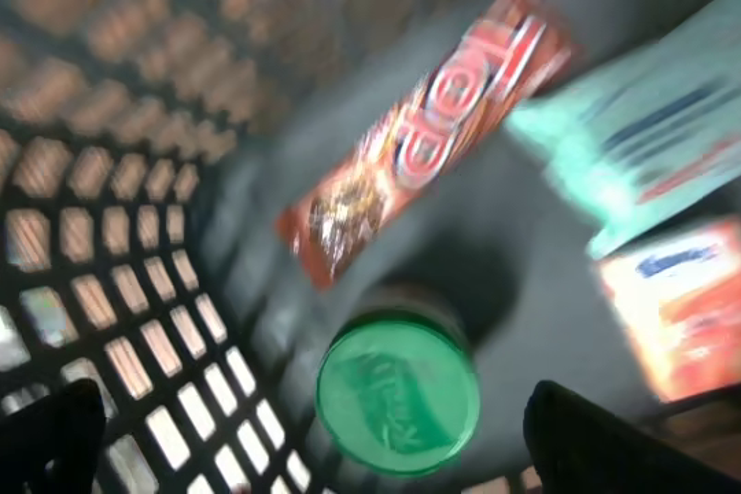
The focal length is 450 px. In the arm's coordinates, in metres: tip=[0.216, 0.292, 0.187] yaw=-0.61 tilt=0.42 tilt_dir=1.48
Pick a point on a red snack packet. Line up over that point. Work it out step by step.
Red snack packet: at (426, 137)
Going straight down, the gripper lands at: (372, 279)
Error right in the picture ≈ 0.027 m
Error up in the picture ≈ 0.076 m
Picture right, in the arm's axes = (cos(yaw), sin(yaw)) = (cos(-0.61), sin(-0.61)) = (0.820, -0.573)
Picture up, in the arm's axes = (-sin(yaw), cos(yaw)) = (0.573, 0.820)
Move = error right × picture right + error up × picture up = 0.027 × (0.820, -0.573) + 0.076 × (0.573, 0.820) = (0.066, 0.047) m
New position = tip + move = (0.216, 0.292) + (0.066, 0.047) = (0.282, 0.339) m
Distance to move = √(0.066² + 0.047²) = 0.081 m
Lined up before the move (within 0.02 m)? 0.081 ≥ 0.02, so no
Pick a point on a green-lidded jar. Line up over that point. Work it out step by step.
Green-lidded jar: at (398, 387)
Going straight down, the gripper lands at: (372, 279)
Error right in the picture ≈ 0.018 m
Error up in the picture ≈ -0.029 m
Picture right, in the arm's axes = (cos(yaw), sin(yaw)) = (cos(-0.61), sin(-0.61)) = (0.820, -0.573)
Picture up, in the arm's axes = (-sin(yaw), cos(yaw)) = (0.573, 0.820)
Move = error right × picture right + error up × picture up = 0.018 × (0.820, -0.573) + (-0.029) × (0.573, 0.820) = (-0.002, -0.034) m
New position = tip + move = (0.216, 0.292) + (-0.002, -0.034) = (0.214, 0.258) m
Distance to move = √((-0.002)² + (-0.034)²) = 0.034 m
Lined up before the move (within 0.02 m)? 0.034 ≥ 0.02, so no
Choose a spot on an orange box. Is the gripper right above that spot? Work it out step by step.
Orange box: at (678, 297)
Going straight down, the gripper lands at: (372, 279)
Error right in the picture ≈ 0.141 m
Error up in the picture ≈ 0.003 m
Picture right, in the arm's axes = (cos(yaw), sin(yaw)) = (cos(-0.61), sin(-0.61)) = (0.820, -0.573)
Picture up, in the arm's axes = (-sin(yaw), cos(yaw)) = (0.573, 0.820)
Move = error right × picture right + error up × picture up = 0.141 × (0.820, -0.573) + 0.003 × (0.573, 0.820) = (0.117, -0.078) m
New position = tip + move = (0.216, 0.292) + (0.117, -0.078) = (0.333, 0.214) m
Distance to move = √(0.117² + (-0.078)²) = 0.141 m
Lined up (within 0.02 m)? 0.141 ≥ 0.02, so no
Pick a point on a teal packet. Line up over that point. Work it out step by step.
Teal packet: at (637, 124)
Going straight down, the gripper lands at: (372, 279)
Error right in the picture ≈ 0.120 m
Error up in the picture ≈ 0.080 m
Picture right, in the arm's axes = (cos(yaw), sin(yaw)) = (cos(-0.61), sin(-0.61)) = (0.820, -0.573)
Picture up, in the arm's axes = (-sin(yaw), cos(yaw)) = (0.573, 0.820)
Move = error right × picture right + error up × picture up = 0.120 × (0.820, -0.573) + 0.080 × (0.573, 0.820) = (0.144, -0.003) m
New position = tip + move = (0.216, 0.292) + (0.144, -0.003) = (0.360, 0.289) m
Distance to move = √(0.144² + (-0.003)²) = 0.144 m
Lined up before the move (within 0.02 m)? 0.144 ≥ 0.02, so no
